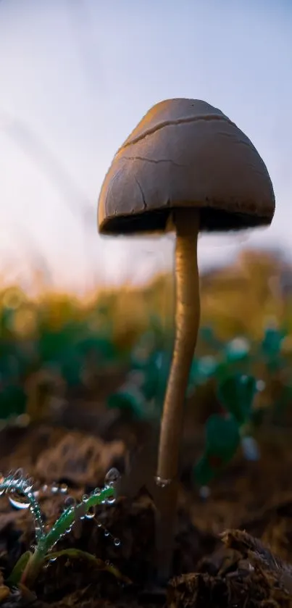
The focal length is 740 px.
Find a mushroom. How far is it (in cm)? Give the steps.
Position in the image: (185, 200)
Opposite edges: (170, 533), (192, 102)
Size in the image = sqrt((192 - 170)^2 + (533 - 102)^2) = 432 px
Actual size: about 5.4 cm
Distance from the camera = focal length * actual size / size in the image = 740 * 5.4 / 432 = 9.3 cm
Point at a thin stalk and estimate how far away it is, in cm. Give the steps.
Position in the image: (177, 377)
Opposite edges: (162, 574), (191, 211)
Size in the image = sqrt((191 - 162)^2 + (574 - 211)^2) = 364 px
Actual size: about 4.9 cm
Distance from the camera = focal length * actual size / size in the image = 740 * 4.9 / 364 = 10.0 cm
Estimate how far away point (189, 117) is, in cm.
9.2
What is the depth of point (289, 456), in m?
0.142
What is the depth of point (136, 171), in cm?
9.1
